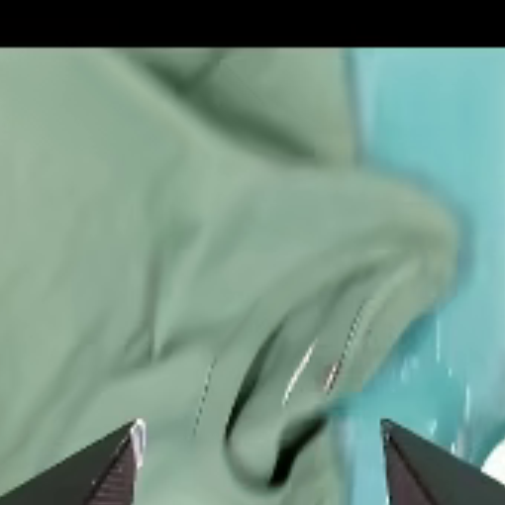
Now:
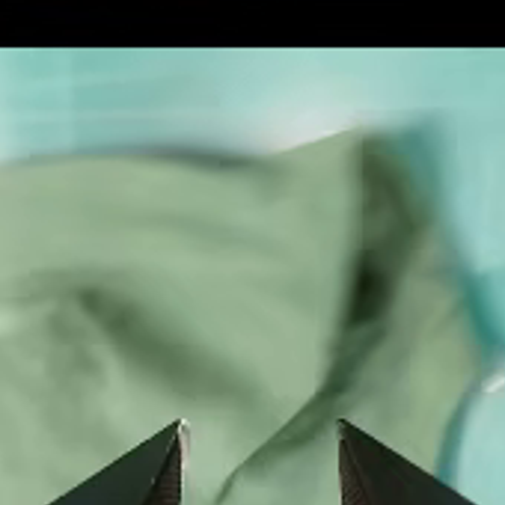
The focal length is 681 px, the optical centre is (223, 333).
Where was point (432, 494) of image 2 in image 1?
on the gripper
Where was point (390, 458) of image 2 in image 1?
on the gripper
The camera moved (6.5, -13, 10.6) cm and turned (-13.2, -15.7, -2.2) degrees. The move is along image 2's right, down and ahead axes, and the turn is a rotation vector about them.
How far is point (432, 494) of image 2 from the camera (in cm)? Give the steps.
Match in image 1: it moves with the camera, so can't triangulate
Estimated depth: about 12.8 cm
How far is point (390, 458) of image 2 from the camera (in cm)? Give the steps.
Match in image 1: it moves with the camera, so can't triangulate
Estimated depth: about 14.7 cm
